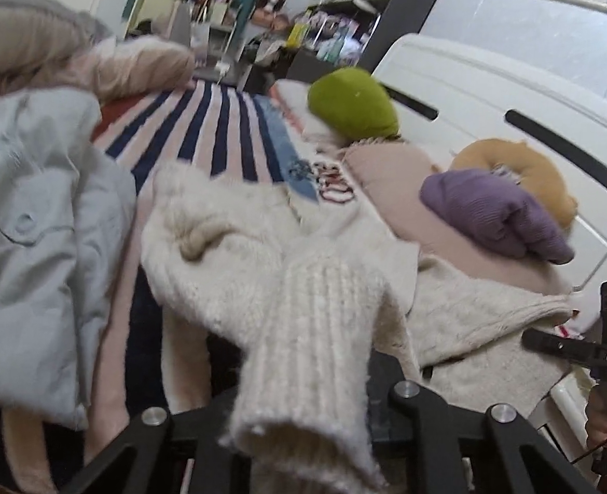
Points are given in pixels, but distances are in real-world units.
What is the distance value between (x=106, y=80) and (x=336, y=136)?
750 millimetres

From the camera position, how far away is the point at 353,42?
1.623 m

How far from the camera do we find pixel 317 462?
0.178 ft

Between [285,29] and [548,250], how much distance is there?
286.6 cm

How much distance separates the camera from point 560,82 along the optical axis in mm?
653

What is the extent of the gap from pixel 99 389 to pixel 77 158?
237 mm

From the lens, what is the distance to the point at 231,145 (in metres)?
0.733

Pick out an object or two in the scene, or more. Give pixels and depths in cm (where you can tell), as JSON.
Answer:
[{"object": "cream sweater", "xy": [309, 363]}, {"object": "striped blanket", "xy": [221, 130], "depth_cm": 80.5}, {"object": "grey garment", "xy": [8, 234]}]

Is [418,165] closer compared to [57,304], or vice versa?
[57,304]

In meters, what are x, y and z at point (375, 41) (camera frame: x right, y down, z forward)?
(0.374, -1.123, 1.442)

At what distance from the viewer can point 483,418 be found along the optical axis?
0.066m

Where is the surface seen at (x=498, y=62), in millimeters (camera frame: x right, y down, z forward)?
(707, -689, 864)

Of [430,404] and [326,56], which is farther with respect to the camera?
[326,56]

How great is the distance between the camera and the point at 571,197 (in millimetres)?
595

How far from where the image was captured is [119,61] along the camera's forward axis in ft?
2.111

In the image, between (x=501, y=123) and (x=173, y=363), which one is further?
(x=501, y=123)

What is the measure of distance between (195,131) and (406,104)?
0.963m

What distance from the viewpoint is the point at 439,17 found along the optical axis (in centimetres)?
129.7
